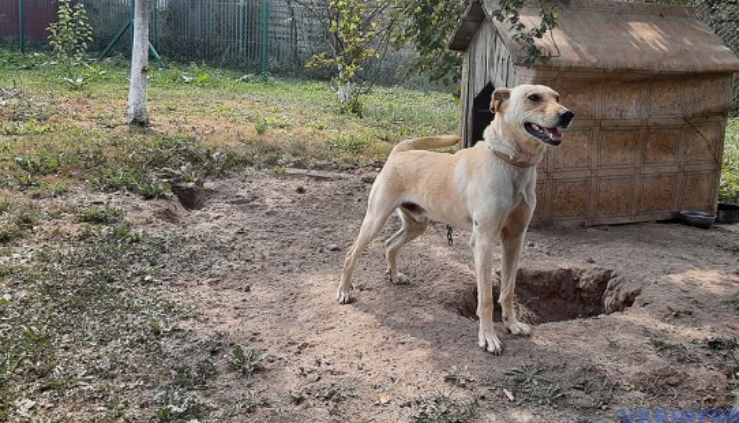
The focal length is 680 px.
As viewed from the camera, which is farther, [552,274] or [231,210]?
[231,210]

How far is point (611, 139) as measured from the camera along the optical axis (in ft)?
23.1

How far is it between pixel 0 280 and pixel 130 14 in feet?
56.7

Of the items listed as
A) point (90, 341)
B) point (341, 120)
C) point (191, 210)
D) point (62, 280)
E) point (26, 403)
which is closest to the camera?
point (26, 403)

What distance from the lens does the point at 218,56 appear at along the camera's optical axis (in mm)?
19949

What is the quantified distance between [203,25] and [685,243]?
55.0 feet

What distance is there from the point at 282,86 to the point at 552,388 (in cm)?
1494

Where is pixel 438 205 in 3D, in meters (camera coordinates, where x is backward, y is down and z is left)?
(-4.64, -0.04, -0.47)

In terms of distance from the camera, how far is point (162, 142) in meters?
8.79

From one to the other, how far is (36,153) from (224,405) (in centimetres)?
565

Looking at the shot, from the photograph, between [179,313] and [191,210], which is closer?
[179,313]

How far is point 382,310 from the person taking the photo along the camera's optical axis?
483 cm

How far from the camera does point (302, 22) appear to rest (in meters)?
19.5

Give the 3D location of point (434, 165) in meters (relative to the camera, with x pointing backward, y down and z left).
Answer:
(-4.74, -0.32, -0.45)

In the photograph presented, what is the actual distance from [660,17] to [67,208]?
658cm

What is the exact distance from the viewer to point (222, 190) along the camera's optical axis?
25.1 feet

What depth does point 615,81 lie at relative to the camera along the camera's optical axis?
6897mm

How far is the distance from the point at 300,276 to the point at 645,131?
408cm

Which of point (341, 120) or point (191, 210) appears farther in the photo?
point (341, 120)

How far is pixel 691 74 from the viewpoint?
708cm

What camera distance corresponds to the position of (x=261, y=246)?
6.16 meters

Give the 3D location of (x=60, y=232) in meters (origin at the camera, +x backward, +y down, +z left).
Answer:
(-5.79, 0.18, 2.63)

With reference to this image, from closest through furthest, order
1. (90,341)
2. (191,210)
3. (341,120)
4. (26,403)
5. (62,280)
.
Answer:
(26,403)
(90,341)
(62,280)
(191,210)
(341,120)
